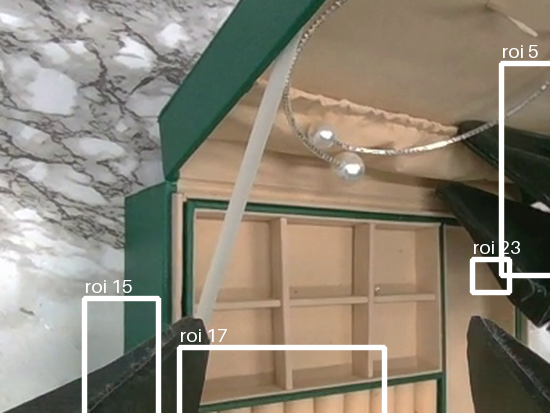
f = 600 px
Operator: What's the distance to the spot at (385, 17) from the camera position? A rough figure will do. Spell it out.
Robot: Twenty centimetres.
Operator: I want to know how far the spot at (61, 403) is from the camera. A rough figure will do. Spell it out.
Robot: Nine centimetres.
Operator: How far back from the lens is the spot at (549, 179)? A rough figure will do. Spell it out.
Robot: Twenty-five centimetres.
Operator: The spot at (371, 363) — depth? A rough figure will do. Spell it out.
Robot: Thirty centimetres.
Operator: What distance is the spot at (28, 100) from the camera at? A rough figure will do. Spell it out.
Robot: Twenty-nine centimetres.
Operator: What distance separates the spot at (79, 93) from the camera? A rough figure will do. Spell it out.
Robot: Thirty centimetres.
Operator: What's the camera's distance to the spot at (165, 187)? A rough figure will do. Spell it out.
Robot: Twenty-six centimetres.
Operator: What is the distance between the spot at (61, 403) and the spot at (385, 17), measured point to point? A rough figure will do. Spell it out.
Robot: Fifteen centimetres.
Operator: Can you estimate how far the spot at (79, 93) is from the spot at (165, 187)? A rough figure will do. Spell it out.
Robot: Eight centimetres.
